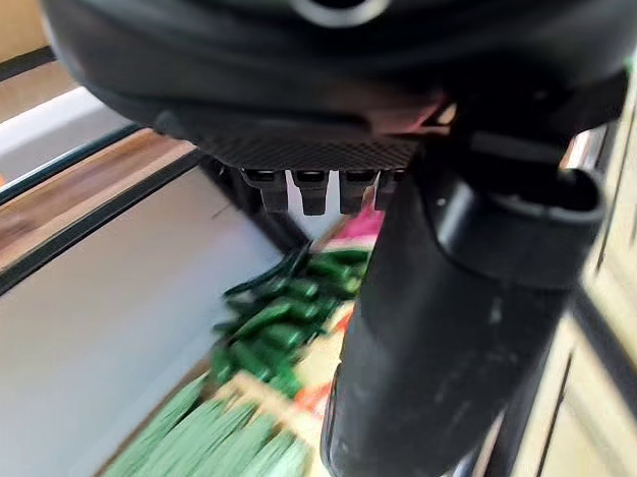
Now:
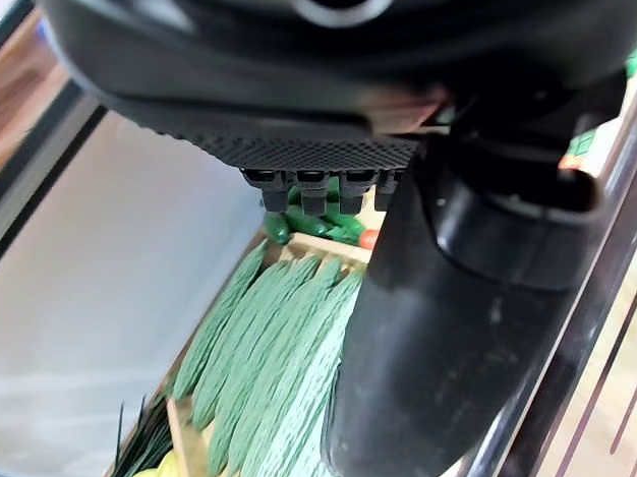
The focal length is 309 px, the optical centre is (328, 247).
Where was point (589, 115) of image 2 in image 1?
on the gripper
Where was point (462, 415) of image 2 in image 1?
on the gripper
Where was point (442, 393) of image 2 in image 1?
on the gripper
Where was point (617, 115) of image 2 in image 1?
on the gripper
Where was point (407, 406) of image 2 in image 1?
on the gripper
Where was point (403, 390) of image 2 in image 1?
on the gripper
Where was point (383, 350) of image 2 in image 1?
on the gripper
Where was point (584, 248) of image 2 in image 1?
on the gripper
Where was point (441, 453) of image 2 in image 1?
on the gripper
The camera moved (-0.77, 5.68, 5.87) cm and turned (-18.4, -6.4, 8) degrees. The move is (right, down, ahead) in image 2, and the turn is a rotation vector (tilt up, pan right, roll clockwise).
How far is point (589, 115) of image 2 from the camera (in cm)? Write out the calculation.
Match in image 1: it moves with the camera, so can't triangulate
Depth ≈ 4.6 cm
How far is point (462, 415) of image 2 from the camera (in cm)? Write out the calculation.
Match in image 1: it moves with the camera, so can't triangulate
Depth ≈ 6.1 cm
